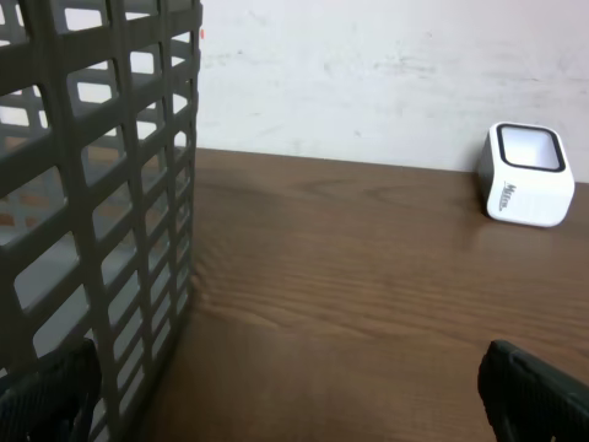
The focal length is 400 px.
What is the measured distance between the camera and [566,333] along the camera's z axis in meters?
0.33

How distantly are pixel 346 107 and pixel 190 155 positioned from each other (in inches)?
14.15

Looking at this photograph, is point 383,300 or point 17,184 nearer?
point 17,184

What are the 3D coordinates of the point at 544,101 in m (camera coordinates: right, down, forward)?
(0.334, -0.160, 0.536)

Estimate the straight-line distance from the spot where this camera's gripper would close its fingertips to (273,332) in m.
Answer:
0.21

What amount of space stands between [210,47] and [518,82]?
40.6 centimetres

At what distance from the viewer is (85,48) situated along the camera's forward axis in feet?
0.40

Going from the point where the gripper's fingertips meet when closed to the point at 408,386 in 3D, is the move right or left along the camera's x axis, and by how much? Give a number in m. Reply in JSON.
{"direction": "right", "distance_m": 0.080}

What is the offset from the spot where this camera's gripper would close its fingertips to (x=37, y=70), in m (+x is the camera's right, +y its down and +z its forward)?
(-0.065, -0.074, 0.008)

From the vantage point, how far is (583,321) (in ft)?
1.12

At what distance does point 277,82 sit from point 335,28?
0.10 metres

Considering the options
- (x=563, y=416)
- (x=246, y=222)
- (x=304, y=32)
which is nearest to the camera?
(x=563, y=416)

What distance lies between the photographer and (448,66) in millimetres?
517

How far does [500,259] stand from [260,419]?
0.30m

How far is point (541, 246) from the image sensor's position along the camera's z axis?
43.7 centimetres

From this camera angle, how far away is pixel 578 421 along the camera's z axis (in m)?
0.07

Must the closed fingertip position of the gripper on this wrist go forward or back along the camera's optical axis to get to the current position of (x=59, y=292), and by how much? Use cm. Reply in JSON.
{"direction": "forward", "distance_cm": 3.6}

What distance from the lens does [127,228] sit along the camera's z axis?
0.555 feet

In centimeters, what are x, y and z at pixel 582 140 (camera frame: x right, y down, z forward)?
(40.4, -11.3, 56.2)

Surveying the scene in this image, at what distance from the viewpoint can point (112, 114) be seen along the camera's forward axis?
14.3cm

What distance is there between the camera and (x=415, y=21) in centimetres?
49.2

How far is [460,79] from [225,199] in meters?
0.34

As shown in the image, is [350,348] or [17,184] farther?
[350,348]

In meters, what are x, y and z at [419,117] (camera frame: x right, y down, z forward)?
(0.171, -0.143, 0.553)

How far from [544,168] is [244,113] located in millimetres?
379

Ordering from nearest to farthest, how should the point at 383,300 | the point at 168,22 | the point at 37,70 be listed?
the point at 37,70 → the point at 168,22 → the point at 383,300

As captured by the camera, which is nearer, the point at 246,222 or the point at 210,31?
the point at 246,222
